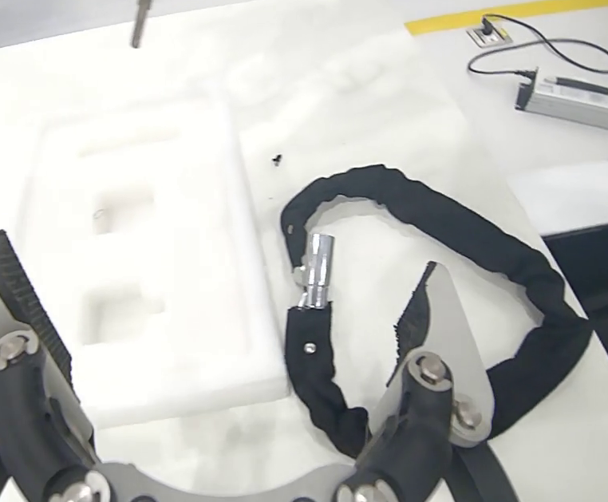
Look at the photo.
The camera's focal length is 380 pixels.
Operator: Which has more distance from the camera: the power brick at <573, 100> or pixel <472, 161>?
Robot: the power brick at <573, 100>
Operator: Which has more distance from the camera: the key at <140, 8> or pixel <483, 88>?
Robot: pixel <483, 88>
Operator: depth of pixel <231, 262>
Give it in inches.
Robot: 10.3 in
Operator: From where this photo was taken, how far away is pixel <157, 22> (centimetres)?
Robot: 50.3 cm
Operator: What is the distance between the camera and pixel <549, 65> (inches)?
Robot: 52.4 in
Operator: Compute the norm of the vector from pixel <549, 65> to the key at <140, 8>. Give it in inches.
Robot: 57.9 in
